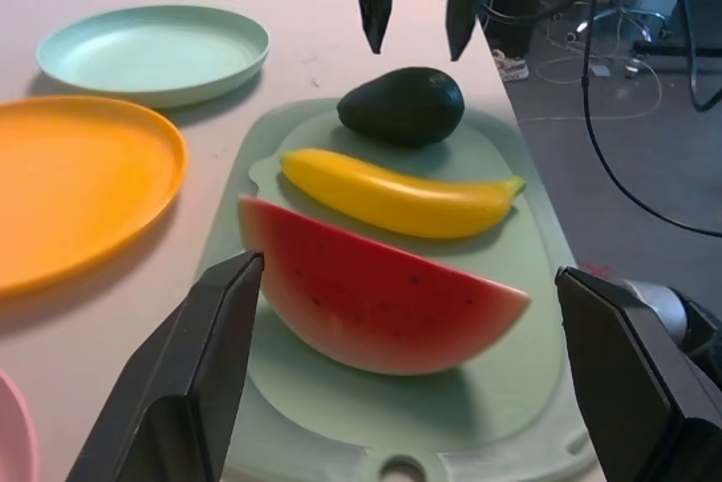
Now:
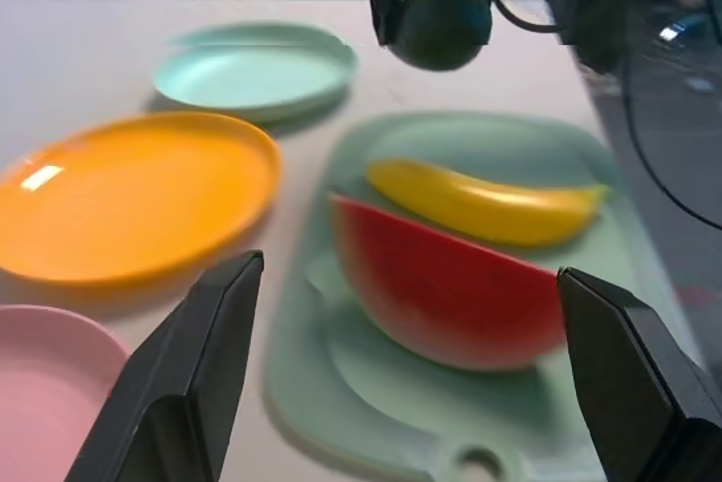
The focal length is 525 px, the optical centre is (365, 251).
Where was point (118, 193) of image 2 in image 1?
out of view
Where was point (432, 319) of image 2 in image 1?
[351, 326]
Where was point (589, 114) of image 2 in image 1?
[506, 103]
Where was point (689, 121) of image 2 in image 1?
[592, 106]
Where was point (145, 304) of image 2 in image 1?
[31, 319]
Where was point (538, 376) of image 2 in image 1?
[460, 378]
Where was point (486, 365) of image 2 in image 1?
[408, 371]
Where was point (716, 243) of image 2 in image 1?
[616, 222]
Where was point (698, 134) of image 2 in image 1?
[600, 119]
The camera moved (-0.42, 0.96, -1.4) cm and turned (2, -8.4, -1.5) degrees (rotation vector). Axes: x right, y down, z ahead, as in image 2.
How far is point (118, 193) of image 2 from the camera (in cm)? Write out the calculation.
Same point in image 1: out of view, so can't triangulate
Depth ≈ 37.8 cm
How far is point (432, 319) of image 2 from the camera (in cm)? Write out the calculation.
Same point in image 1: (351, 326)
Lens distortion: small
Corrected for the turn = (351, 326) rotated by (-2, 8.4, 1.5) degrees = (426, 346)
Disparity in y = 346 - 319 = 27 px
Pixels from centre = 346 - 251 = 95 px
Depth = (focal length · move down - pixels from centre · move ahead) / disparity = (525 · 0.96 - 95 · (-1.4)) / 27 = (504 - (-133)) / 27 = 637 / 27 = 23.6 cm
